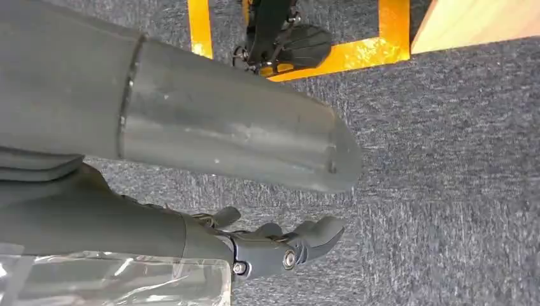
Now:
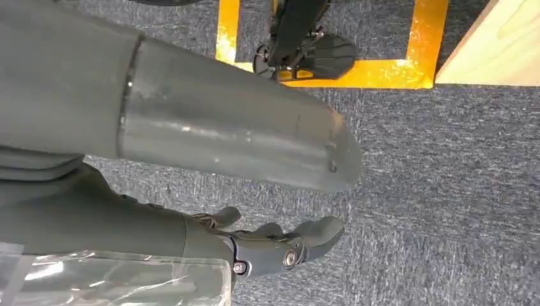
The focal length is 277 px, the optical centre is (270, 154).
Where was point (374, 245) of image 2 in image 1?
[383, 221]
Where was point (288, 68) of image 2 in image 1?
[269, 63]
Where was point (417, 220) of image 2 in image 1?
[420, 188]
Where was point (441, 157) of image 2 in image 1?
[431, 123]
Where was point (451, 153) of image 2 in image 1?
[439, 118]
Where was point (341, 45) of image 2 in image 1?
[315, 34]
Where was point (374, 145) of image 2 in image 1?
[364, 124]
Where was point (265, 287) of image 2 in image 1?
[283, 286]
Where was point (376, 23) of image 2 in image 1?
[345, 7]
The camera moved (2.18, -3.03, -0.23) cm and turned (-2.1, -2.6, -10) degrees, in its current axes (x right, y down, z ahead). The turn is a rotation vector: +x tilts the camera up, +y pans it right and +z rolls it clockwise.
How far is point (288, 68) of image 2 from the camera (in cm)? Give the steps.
In image 1: (269, 63)
Lens distortion: small
With the camera's turn undone = (269, 63) rotated by (2.1, 2.6, 10) degrees = (299, 54)
Parallax in y = 54 − 68 = -14 px
Pixels from centre = 54 − 154 = -100 px
Depth = (focal length × move down − pixels from centre × move ahead) ÷ parallax = (277 × (-3.03) − (-100) × (-0.23)) ÷ (-14) = (-839.31 − 23) ÷ (-14) = -862.31 ÷ (-14) = 61.6 cm
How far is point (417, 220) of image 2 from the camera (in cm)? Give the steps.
In image 1: (420, 188)
Lens distortion: small
With the camera's turn undone = (420, 188) rotated by (2.1, 2.6, 10) degrees = (428, 206)
Parallax in y = 206 − 220 = -14 px
Pixels from centre = 206 − 154 = 52 px
Depth = (focal length × move down − pixels from centre × move ahead) ÷ parallax = (277 × (-3.03) − 52 × (-0.23)) ÷ (-14) = (-839.31 − (-11.96)) ÷ (-14) = -827.35 ÷ (-14) = 59.1 cm
